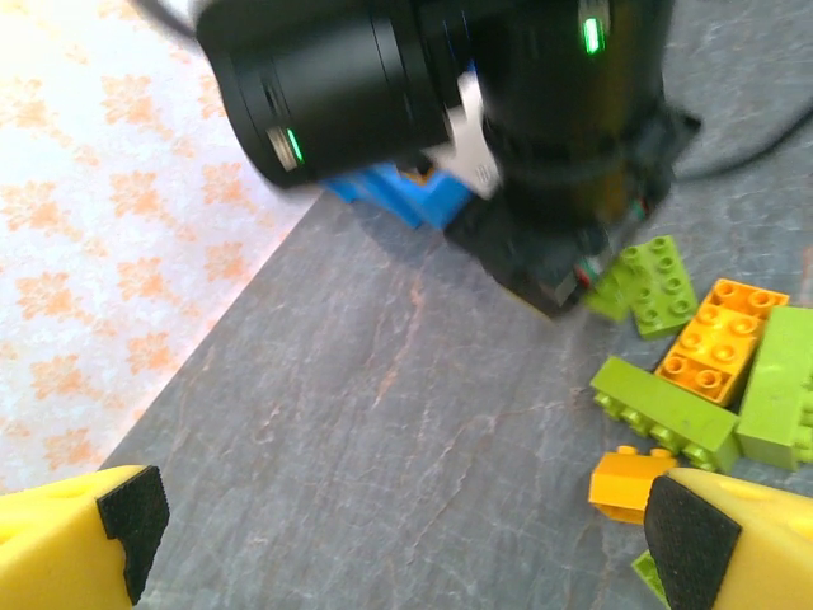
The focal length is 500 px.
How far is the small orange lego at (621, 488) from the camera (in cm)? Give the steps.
True size ~ 3.3 cm
Edges: (606, 515), (642, 455)
Size in pixels = sqrt((642 - 606)**2 + (515 - 455)**2) = 70 px
Depth = focal length * true size / size in pixels = 500 * 3.3 / 70 = 23.6 cm
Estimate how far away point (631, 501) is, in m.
0.215
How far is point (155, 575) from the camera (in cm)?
42.4
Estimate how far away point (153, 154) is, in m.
0.538
